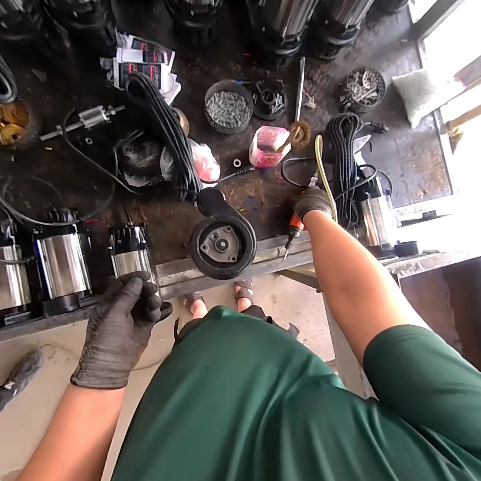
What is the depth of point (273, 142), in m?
0.59
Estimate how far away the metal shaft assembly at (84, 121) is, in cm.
58.2
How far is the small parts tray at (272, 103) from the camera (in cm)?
67.9
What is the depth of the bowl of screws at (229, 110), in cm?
65.5
